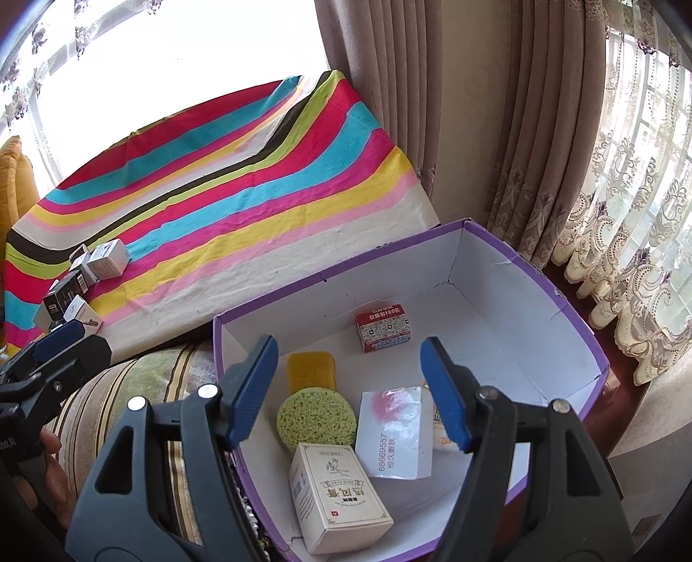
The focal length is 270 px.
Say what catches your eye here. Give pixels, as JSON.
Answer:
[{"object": "purple box", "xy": [576, 311]}]

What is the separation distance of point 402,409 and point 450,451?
0.09 m

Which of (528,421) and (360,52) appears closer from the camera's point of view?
(528,421)

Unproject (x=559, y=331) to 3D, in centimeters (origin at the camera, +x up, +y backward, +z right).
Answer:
(-6.5, -21.1, 21.9)

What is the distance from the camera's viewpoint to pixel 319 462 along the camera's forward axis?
0.575ft

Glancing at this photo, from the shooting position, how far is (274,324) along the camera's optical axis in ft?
0.87

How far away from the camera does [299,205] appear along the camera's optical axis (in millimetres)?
348

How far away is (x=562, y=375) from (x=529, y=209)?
722mm

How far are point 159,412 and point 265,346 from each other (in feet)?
0.18

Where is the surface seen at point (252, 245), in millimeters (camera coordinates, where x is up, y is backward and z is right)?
(28, -298, -114)

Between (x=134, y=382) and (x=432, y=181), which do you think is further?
(x=432, y=181)

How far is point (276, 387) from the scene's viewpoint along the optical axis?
0.923ft

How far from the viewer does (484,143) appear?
0.74 m

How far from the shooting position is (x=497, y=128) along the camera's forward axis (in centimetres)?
71.5

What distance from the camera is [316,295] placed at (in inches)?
10.50

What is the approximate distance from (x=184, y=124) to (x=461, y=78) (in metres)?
0.76

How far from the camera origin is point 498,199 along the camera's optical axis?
0.88 m
